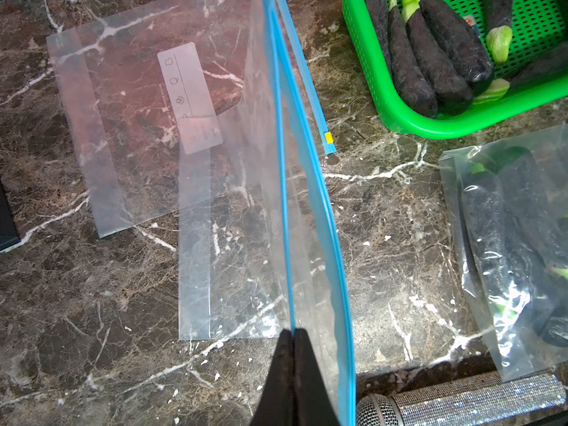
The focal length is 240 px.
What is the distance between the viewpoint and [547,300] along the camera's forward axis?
0.263 m

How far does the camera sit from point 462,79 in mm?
270

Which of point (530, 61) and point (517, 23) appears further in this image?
point (517, 23)

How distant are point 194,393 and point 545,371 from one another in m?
0.429

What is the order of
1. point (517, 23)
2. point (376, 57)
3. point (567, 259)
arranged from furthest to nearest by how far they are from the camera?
1. point (517, 23)
2. point (567, 259)
3. point (376, 57)

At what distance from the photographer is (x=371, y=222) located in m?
0.309

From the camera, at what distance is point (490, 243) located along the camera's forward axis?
26.4cm

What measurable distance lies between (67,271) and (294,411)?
0.384 metres

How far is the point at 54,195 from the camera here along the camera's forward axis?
327mm

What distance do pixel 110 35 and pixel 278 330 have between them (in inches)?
17.21

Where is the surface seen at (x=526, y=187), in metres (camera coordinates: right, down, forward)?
(0.289, -0.029, 0.271)

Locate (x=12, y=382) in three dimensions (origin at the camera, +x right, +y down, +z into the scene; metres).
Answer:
(-0.340, 0.199, 0.319)

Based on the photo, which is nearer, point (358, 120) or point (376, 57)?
point (376, 57)

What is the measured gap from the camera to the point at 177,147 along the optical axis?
0.323 metres

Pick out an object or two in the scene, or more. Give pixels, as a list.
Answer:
- clear bag (239, 240)

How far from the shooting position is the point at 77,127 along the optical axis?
0.329 metres

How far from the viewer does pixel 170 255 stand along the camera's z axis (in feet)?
1.040

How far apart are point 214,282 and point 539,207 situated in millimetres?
405
